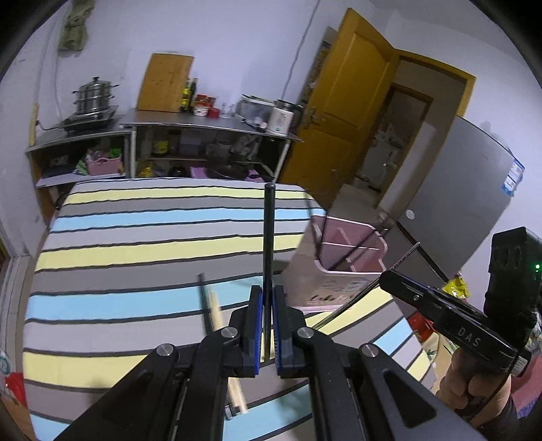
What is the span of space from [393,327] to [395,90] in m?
3.589

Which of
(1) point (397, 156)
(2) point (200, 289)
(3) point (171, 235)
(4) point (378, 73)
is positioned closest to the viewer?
(2) point (200, 289)

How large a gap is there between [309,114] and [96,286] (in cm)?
157.5

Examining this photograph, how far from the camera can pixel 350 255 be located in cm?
33.8

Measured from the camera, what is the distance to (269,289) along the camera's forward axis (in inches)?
4.40

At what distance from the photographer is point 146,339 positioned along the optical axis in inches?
8.92

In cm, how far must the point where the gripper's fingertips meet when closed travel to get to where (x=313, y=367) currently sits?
7.1

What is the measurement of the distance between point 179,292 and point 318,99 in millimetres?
1554

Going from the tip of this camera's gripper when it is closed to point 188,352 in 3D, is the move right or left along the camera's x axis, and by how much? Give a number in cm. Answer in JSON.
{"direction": "left", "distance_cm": 3.1}

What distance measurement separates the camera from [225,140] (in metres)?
1.490

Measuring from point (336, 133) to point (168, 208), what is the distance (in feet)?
5.250

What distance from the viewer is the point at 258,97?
1.281 meters

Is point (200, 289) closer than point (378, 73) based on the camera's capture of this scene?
Yes

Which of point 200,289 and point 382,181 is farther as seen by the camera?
point 382,181

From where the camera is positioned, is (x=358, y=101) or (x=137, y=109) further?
(x=358, y=101)

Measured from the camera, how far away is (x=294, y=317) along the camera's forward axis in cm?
9.2

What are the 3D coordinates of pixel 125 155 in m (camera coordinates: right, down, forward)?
(-0.795, -0.454, 0.895)

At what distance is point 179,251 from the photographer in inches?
14.24

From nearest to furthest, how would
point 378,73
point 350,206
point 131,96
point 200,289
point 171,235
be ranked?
1. point 200,289
2. point 171,235
3. point 131,96
4. point 378,73
5. point 350,206

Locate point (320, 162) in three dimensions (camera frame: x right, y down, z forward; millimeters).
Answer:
(462, -660, 1719)

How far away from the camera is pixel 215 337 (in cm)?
7.5

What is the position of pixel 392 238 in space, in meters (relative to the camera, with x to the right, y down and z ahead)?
(0.753, 0.010, 1.105)

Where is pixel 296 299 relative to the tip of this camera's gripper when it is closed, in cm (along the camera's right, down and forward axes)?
(4.8, 7.0, 20.9)

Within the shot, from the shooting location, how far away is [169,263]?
0.335 metres

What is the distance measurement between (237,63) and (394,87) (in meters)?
2.638

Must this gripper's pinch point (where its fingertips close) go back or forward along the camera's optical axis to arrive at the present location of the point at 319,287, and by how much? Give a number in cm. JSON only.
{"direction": "forward", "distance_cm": 17.9}

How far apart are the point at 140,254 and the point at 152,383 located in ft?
1.116
